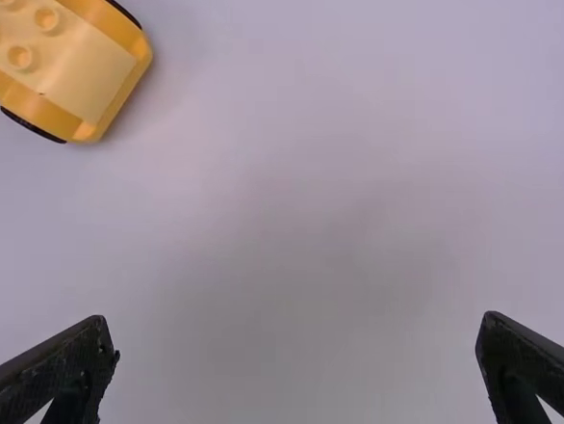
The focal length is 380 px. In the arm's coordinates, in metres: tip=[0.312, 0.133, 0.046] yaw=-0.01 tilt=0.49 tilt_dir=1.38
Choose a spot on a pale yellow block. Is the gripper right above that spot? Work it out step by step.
Pale yellow block: at (38, 42)
Spot straight below the gripper: (279, 276)
Offset right in the image ~ -0.087 m
Offset up in the image ~ 0.092 m
Image right, in the arm's axes = (cos(yaw), sin(yaw)) = (cos(-0.01), sin(-0.01)) = (1.000, -0.010)
Image up, in the arm's axes = (-sin(yaw), cos(yaw)) = (0.010, 1.000)
Move = offset right * image right + offset up * image up = -0.087 * (1.000, -0.010) + 0.092 * (0.010, 1.000) = (-0.086, 0.093) m
New position = tip + move = (0.312, 0.133) + (-0.086, 0.093) = (0.226, 0.226) m
Length of the move = sqrt((-0.086)**2 + 0.093**2) = 0.127 m
Lined up (within 0.02 m)? 0.127 >= 0.02, so no
